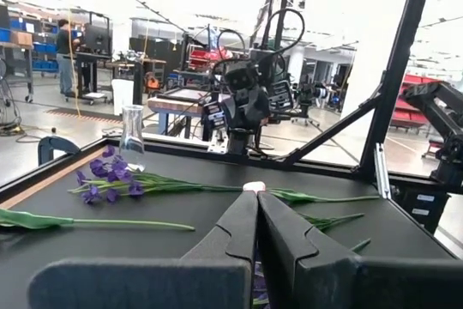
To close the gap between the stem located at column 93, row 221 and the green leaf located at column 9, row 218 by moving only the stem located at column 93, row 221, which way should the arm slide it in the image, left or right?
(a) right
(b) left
b

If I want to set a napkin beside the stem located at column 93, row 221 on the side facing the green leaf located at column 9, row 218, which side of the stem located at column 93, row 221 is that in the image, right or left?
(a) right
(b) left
b

